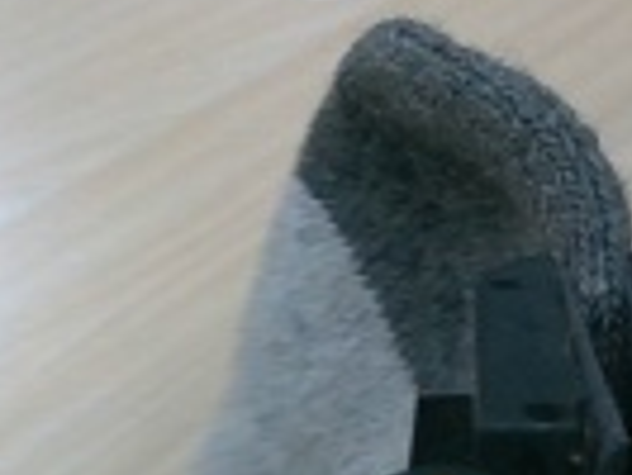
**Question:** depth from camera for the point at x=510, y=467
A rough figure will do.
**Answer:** I'd estimate 75mm.

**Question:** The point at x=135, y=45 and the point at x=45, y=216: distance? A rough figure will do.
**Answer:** Around 79mm.

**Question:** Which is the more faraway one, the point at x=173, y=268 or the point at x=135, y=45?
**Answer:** The point at x=135, y=45, it's more distant.

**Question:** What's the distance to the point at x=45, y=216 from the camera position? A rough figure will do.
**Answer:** Close to 325mm.

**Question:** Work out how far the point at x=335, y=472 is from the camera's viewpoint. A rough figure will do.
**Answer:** Looks like 230mm.

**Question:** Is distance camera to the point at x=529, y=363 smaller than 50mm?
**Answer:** no

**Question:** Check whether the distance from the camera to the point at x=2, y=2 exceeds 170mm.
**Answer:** yes

